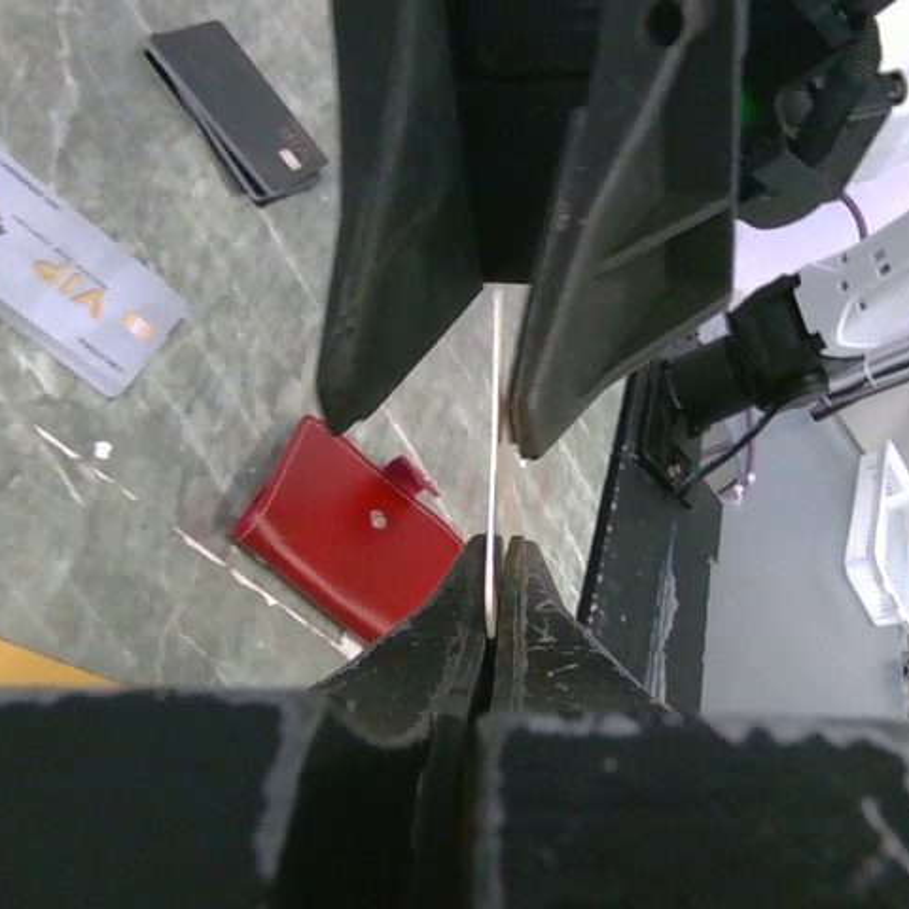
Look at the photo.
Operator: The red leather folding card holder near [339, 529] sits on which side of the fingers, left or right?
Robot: Left
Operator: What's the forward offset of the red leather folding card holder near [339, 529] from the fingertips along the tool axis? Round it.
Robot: 11cm
